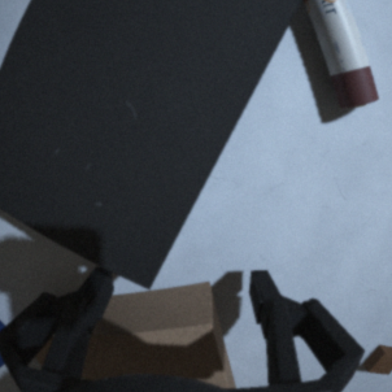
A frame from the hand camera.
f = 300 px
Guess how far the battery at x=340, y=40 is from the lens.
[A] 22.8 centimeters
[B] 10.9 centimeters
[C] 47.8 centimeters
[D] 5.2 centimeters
B
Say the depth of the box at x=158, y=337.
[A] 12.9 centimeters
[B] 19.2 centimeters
A
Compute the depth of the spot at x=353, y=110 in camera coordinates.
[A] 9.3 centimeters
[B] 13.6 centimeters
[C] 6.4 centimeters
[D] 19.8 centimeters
B
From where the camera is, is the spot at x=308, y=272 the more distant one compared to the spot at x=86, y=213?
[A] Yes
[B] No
A
